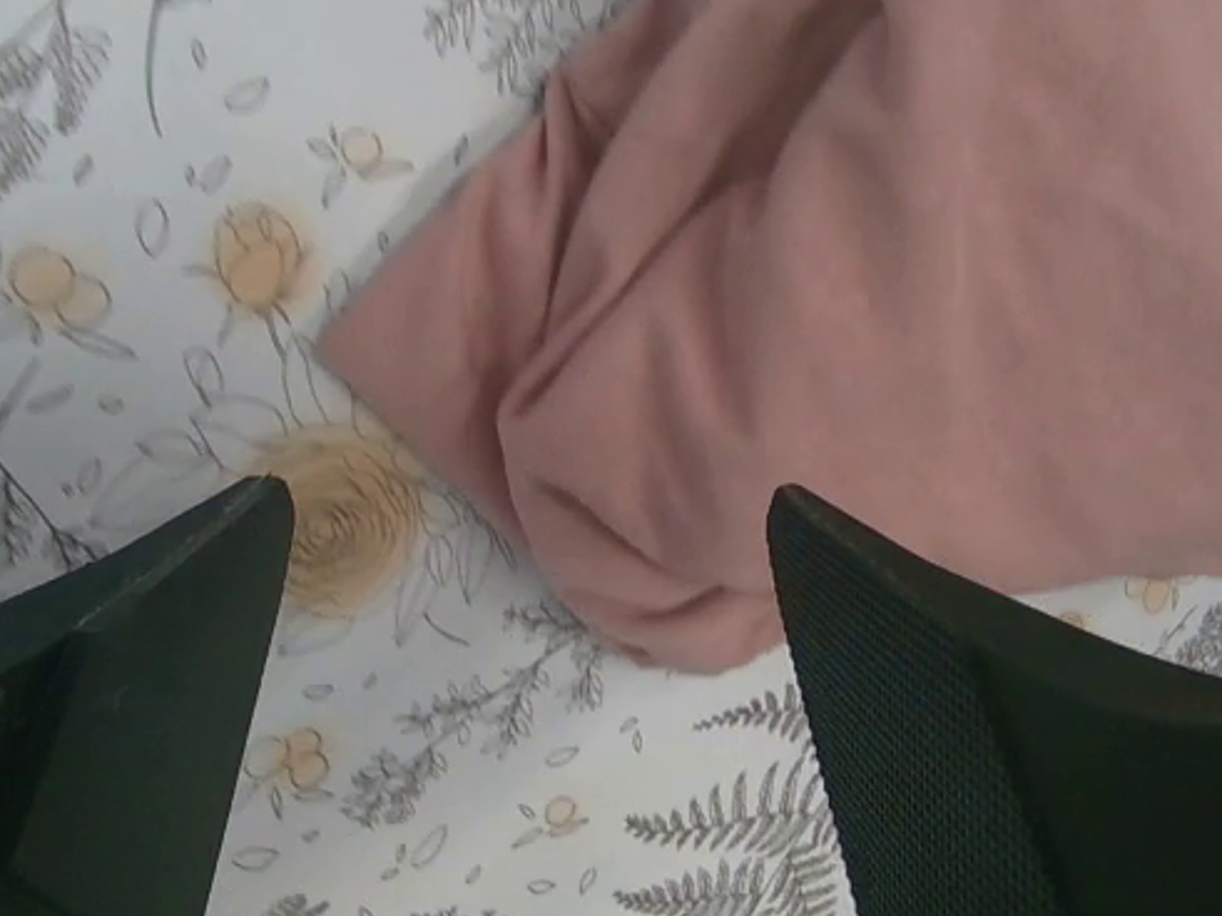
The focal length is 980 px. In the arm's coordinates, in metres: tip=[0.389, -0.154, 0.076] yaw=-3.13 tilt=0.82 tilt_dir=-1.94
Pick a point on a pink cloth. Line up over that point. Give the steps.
Pink cloth: at (934, 220)
Spot straight below the gripper: (424, 439)
Error right in the image ≈ 0.067 m
Error up in the image ≈ 0.043 m
Image right, in the arm's axes = (cos(yaw), sin(yaw)) = (cos(-3.13), sin(-3.13)) = (-1.000, -0.012)
Image up, in the arm's axes = (-sin(yaw), cos(yaw)) = (0.012, -1.000)
Move = error right · image right + error up · image up = 0.067 · (-1.000, -0.012) + 0.043 · (0.012, -1.000) = (-0.066, -0.044) m
Goal = tip + move = (0.389, -0.154) + (-0.066, -0.044) = (0.323, -0.198) m
Length of the move = √((-0.066)² + (-0.044)²) = 0.079 m
Already lined up (within 0.02 m)? 0.079 ≥ 0.02, so no
